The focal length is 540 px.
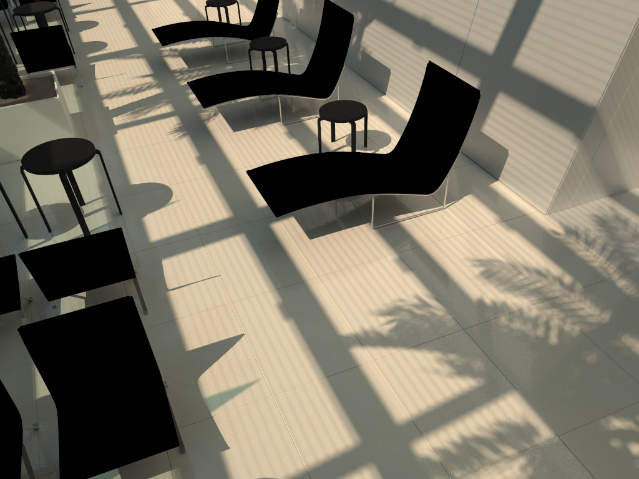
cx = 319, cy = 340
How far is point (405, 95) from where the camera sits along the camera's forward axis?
7304mm

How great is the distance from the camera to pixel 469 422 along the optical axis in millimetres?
3771

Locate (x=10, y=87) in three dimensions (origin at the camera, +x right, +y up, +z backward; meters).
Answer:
(-3.74, 3.07, -6.60)

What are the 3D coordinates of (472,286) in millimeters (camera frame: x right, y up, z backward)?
(1338, 475, -4770)

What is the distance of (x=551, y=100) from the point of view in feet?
17.0

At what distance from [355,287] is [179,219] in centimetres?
216

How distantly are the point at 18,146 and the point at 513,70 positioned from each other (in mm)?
5834

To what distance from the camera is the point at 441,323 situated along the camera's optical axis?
446 cm

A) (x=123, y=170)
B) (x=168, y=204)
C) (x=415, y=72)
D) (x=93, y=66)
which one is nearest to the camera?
(x=168, y=204)

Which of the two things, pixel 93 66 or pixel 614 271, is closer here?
pixel 614 271

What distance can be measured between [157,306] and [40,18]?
7.78 metres

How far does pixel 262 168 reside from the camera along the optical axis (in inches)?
216

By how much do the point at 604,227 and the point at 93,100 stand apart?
719cm

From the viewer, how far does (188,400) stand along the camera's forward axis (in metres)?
4.02

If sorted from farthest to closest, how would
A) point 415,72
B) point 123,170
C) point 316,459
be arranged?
point 415,72 > point 123,170 > point 316,459

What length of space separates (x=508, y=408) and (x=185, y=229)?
3609mm

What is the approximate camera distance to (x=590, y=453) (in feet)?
11.7

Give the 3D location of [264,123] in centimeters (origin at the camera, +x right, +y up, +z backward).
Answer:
(-73, 291, -728)

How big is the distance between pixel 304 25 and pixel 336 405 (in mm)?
8468

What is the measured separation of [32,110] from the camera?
653 cm

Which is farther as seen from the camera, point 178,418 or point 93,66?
point 93,66

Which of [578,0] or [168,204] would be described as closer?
[578,0]

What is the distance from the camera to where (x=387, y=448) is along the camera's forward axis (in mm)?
3654
